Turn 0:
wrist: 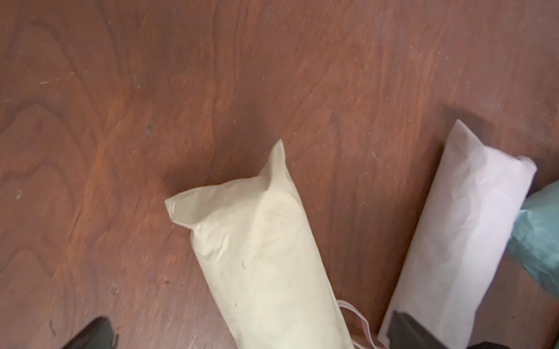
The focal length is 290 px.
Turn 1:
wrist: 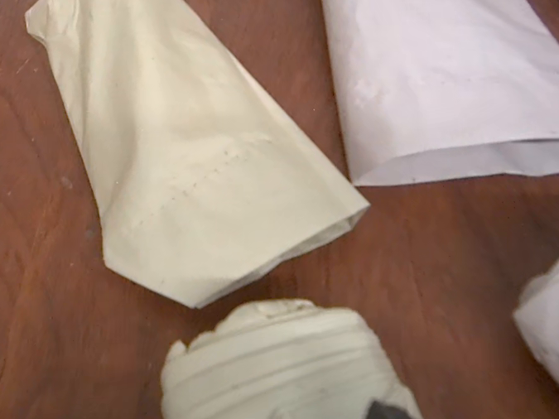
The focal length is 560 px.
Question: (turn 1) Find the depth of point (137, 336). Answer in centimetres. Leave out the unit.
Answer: 19.7

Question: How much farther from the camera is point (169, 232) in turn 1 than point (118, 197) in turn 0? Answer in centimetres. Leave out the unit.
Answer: 2.9

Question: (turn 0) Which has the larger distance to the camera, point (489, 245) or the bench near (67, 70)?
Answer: point (489, 245)

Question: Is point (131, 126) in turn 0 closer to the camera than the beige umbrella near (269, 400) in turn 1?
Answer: no

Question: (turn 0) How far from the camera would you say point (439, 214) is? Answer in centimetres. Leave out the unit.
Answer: 23.8

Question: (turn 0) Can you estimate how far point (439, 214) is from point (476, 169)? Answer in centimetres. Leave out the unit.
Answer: 4.1

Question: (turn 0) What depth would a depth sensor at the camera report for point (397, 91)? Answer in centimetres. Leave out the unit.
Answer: 24.4

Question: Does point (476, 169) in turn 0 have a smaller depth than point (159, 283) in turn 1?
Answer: no

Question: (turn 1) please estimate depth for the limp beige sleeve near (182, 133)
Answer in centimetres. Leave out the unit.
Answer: 20.5

